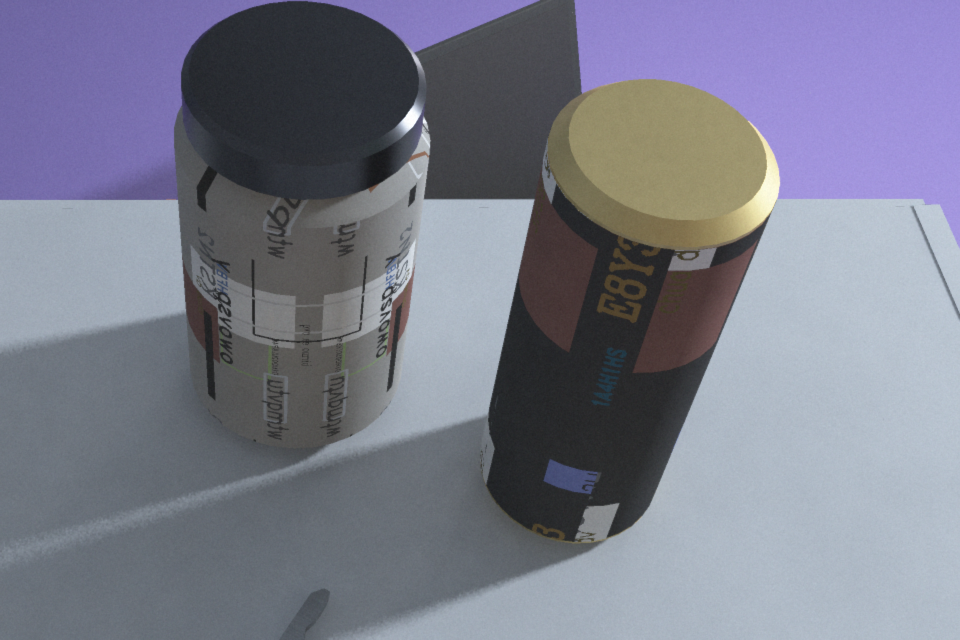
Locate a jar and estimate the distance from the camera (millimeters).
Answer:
(299, 217), 321 millimeters

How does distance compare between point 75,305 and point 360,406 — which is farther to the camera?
point 75,305

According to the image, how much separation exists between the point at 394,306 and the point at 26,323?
126 mm

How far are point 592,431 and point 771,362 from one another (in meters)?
0.120

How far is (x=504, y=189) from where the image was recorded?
124.7 centimetres

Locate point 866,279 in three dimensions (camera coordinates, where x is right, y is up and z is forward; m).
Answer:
(0.134, 0.014, 0.472)

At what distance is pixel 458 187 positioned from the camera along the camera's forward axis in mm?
1210

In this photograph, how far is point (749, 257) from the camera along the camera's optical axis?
309 mm

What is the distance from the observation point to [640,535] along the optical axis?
39.6cm

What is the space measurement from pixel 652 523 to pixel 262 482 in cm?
11.4

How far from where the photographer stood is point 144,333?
42.0cm

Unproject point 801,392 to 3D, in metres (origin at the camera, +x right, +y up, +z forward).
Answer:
(0.103, -0.023, 0.437)

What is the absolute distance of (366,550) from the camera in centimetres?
38.2

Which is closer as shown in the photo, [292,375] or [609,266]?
[609,266]

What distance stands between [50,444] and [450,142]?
0.821 meters

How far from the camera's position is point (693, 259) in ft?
0.964

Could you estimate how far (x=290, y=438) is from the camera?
1.278 feet

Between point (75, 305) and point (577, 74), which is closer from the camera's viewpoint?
point (75, 305)
